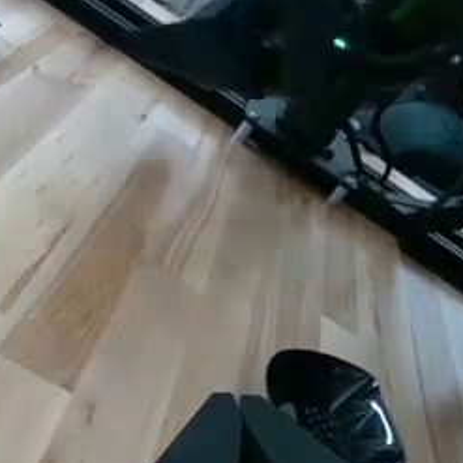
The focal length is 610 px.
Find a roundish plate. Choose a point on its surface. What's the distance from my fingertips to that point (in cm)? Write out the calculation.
Where the fingertips would meet: at (246, 429), depth ~ 11.0 cm
Roundish plate: at (338, 402), depth ~ 35.0 cm
Forward = object depth - fingertip depth = 35.0 - 11.0 = 24.0 cm
Right of the fingertips ~ 7.5 cm
Down from the fingertips ~ 2.7 cm
Distance = sqrt(forward**2 + right**2 + down**2) = sqrt(24.0**2 + 7.5**2 + 2.7**2) = 25.3 cm
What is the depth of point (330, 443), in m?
0.329
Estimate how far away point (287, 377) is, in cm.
33.2
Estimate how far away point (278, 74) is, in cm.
37.6
